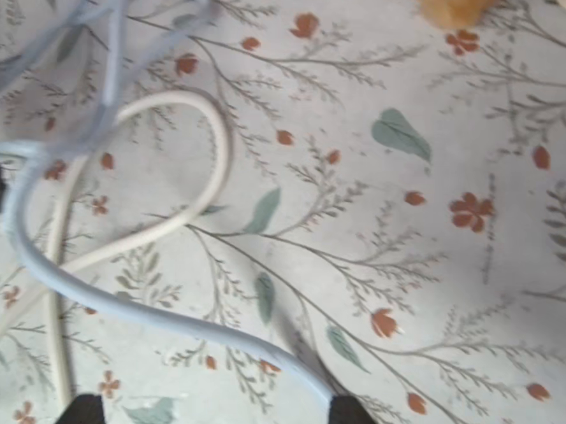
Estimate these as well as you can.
Determine whether the point at [389, 44] is positioned at a distance of less than 500 mm from the camera.

Yes.

Estimate depth: the point at [474, 176].

214 mm.

How far does the point at [58, 59] lie from the point of view of this shot?

281 mm.

